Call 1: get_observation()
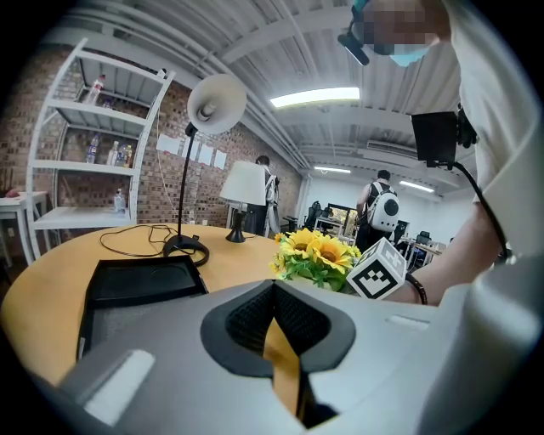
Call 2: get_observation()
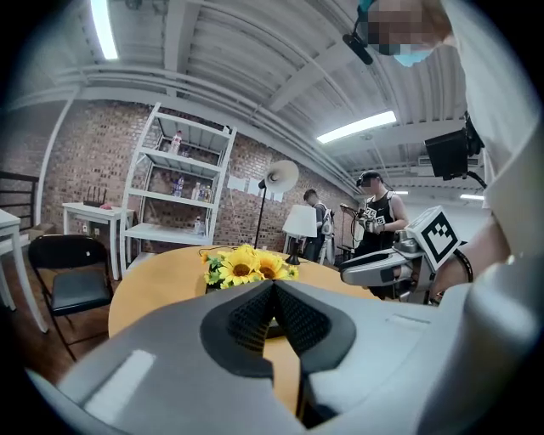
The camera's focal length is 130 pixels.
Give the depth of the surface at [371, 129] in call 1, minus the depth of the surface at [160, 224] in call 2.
0.57 m

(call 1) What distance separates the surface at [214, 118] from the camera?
0.31 m

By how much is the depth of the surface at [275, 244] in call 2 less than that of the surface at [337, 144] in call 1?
0.41 m

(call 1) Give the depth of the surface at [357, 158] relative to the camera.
3.02 m

